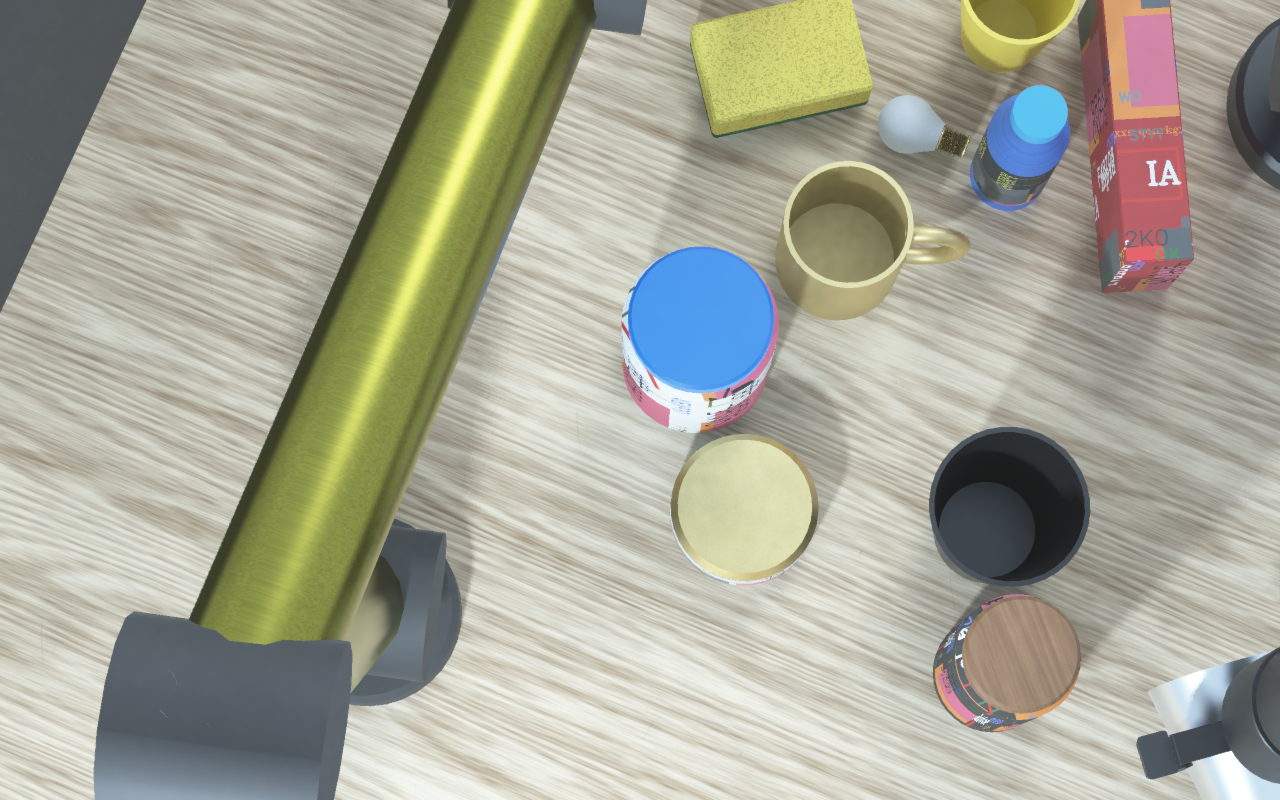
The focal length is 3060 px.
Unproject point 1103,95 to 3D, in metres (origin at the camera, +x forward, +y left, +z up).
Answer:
(1.759, -0.267, 0.175)

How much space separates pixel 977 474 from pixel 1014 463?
33 mm

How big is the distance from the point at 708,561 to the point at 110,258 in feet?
1.31

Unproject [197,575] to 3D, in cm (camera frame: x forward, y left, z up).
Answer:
(177.7, 25.7, -10.2)

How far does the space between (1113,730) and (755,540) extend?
9.28 inches

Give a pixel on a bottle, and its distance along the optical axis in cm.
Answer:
(1021, 148), 169.8 cm

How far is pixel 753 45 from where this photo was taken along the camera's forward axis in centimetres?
179.3

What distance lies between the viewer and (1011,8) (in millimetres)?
1831

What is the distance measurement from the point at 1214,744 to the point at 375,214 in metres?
0.56

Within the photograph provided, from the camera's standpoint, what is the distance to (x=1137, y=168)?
1.73 m

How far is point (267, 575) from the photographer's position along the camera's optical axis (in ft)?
4.06

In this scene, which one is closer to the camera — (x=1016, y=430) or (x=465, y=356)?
(x=1016, y=430)

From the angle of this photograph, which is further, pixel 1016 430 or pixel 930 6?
pixel 930 6

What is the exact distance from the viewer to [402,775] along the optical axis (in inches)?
69.26

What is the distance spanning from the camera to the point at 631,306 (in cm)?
166.3

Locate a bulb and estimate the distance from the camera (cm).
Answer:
(917, 128), 178.9 cm

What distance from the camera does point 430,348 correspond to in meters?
1.29

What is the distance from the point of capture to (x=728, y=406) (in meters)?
1.71

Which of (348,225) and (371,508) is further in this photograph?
(348,225)
